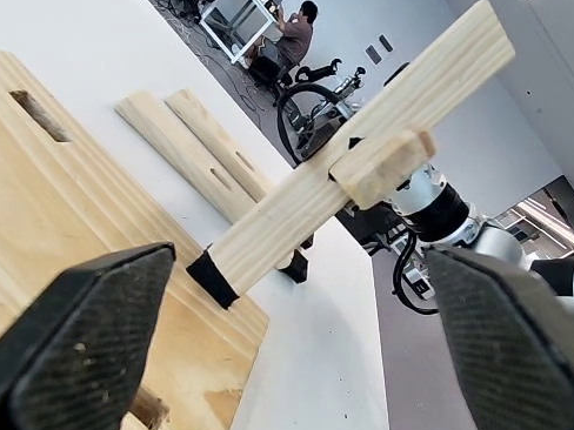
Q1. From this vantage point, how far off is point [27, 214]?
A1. 16.2 cm

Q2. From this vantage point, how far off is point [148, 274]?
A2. 8.5 cm

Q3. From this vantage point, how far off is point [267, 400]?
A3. 24.3 cm

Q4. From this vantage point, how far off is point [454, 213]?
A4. 34.6 cm

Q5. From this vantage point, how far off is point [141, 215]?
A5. 22.4 cm

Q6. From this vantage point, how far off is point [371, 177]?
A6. 21.5 cm

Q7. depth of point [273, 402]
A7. 24.7 cm

